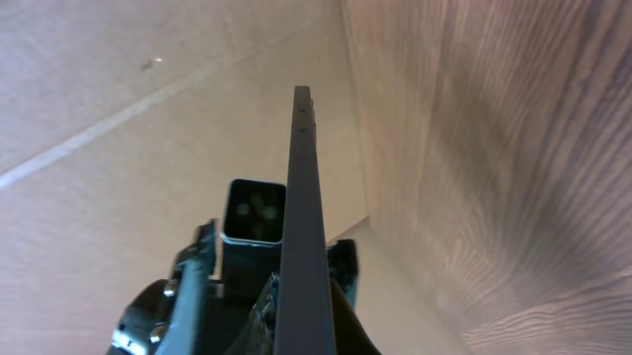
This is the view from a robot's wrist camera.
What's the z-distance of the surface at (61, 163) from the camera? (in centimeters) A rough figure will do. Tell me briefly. From the viewpoint of this photo, the surface at (61, 163) is 36 cm away.
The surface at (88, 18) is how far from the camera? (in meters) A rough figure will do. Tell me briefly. Along the camera's viewing axis, the surface at (88, 18) is 0.28 m out.
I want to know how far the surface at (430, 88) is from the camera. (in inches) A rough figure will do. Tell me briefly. The camera is separated from the surface at (430, 88) by 13 in.
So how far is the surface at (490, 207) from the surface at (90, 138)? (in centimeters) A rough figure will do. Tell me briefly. As the crow flies, the surface at (490, 207) to the surface at (90, 138) is 46 cm.
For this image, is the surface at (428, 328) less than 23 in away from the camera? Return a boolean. false
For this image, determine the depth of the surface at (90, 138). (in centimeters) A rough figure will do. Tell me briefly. The surface at (90, 138) is at a depth of 36 cm.
